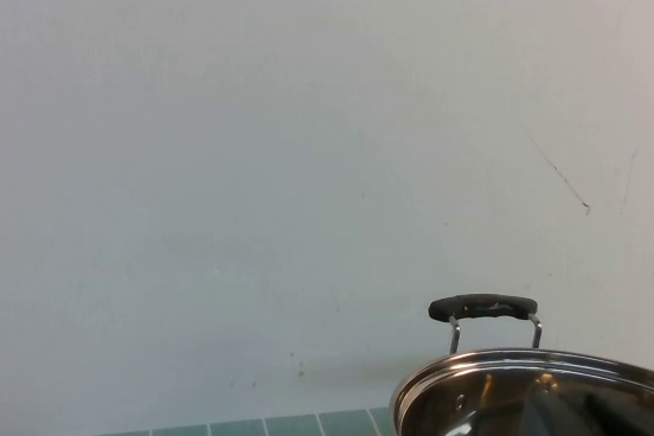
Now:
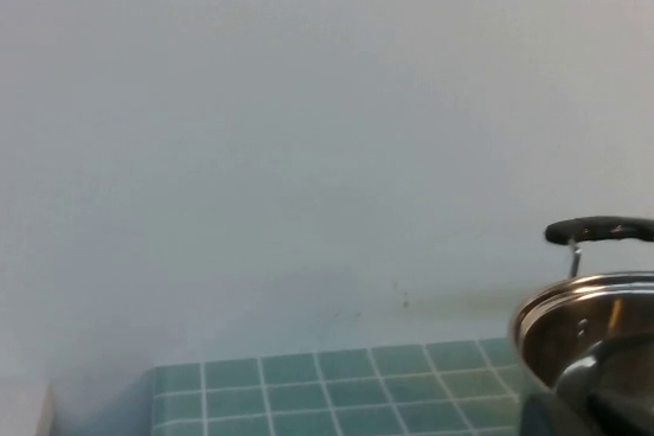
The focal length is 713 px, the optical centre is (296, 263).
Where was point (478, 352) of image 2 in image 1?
[369, 422]
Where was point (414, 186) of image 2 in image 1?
[306, 260]
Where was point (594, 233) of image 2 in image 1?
[472, 311]
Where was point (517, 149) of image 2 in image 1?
[403, 227]
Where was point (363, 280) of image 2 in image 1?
[257, 351]
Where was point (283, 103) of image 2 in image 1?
[178, 179]
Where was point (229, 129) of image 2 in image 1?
[122, 202]
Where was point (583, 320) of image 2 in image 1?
[461, 395]
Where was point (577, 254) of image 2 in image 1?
[457, 330]
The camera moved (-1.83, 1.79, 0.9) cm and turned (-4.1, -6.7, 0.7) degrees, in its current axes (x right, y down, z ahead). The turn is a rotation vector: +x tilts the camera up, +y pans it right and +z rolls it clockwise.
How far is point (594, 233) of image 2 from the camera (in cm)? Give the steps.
Same point in image 1: (472, 311)
Lens distortion: small
Without the rotation = (472, 311) rotated by (4.1, 6.7, -0.7) degrees = (563, 258)
Disparity in x = 563 − 594 = -31 px
Pixels from centre = 563 − 296 = 267 px
Depth = (focal length × move right − pixels from centre × move ahead) ÷ disparity = (713 × (-1.83) − 267 × 0.9) ÷ (-31) = (-1304.79 − 240.3) ÷ (-31) = -1545.09 ÷ (-31) = 49.8 cm
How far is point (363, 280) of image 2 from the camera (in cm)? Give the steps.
Same point in image 1: (257, 351)
Lens distortion: small
Without the rotation = (257, 351) rotated by (4.1, 6.7, -0.7) degrees = (341, 300)
Disparity in x = 341 − 363 = -22 px
Pixels from centre = 341 − 296 = 45 px
Depth = (focal length × move right − pixels from centre × move ahead) ÷ disparity = (713 × (-1.83) − 45 × 0.9) ÷ (-22) = (-1304.79 − 40.5) ÷ (-22) = -1345.29 ÷ (-22) = 61.1 cm
